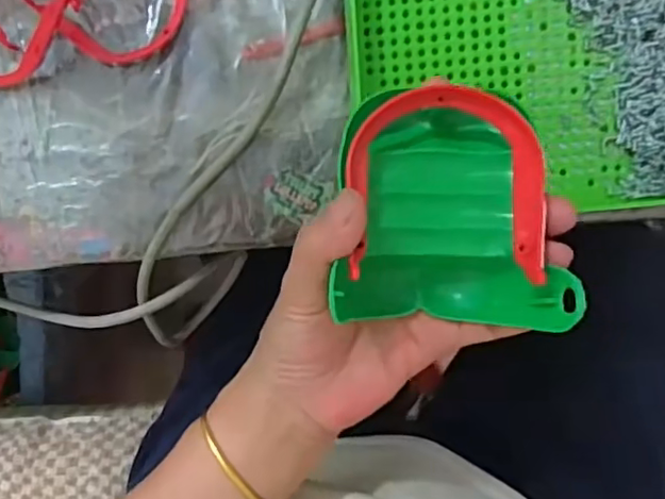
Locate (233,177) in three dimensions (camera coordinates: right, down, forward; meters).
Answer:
(-0.058, -0.042, 0.367)

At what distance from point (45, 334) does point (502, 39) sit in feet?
1.627

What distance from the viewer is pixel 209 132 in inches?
14.09

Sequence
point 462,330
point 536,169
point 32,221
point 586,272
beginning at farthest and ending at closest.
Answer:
point 586,272, point 32,221, point 462,330, point 536,169

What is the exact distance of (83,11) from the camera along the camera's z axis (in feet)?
1.135

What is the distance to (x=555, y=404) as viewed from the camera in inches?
18.65

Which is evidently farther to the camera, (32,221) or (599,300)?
(599,300)

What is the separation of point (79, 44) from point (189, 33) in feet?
0.207

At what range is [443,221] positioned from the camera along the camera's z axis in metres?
0.287

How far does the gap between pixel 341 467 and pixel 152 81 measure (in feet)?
0.843

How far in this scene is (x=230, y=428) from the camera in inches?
12.09

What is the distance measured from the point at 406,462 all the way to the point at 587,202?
18.8 centimetres

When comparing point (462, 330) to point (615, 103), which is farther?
point (615, 103)

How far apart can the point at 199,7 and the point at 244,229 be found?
0.128m

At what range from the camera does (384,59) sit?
36.1 centimetres

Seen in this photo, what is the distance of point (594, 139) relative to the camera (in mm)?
376

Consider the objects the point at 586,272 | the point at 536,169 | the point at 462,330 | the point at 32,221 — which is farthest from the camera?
the point at 586,272

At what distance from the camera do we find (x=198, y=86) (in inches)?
14.08

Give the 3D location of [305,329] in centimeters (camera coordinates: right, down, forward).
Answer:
(-1.3, 3.5, 28.3)

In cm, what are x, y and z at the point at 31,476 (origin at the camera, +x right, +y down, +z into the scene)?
(-25.6, 19.4, 50.7)

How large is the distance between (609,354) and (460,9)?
25.3 centimetres

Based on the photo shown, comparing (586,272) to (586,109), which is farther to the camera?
(586,272)

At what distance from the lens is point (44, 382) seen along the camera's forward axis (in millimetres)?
623
